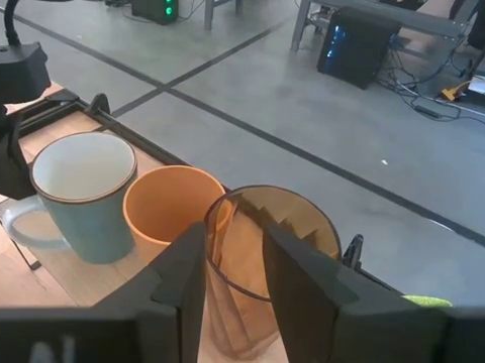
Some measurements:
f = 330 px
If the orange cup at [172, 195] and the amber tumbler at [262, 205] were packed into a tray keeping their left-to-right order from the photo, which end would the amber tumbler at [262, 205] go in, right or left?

right

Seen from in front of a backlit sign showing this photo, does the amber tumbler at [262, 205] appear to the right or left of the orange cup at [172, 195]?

right

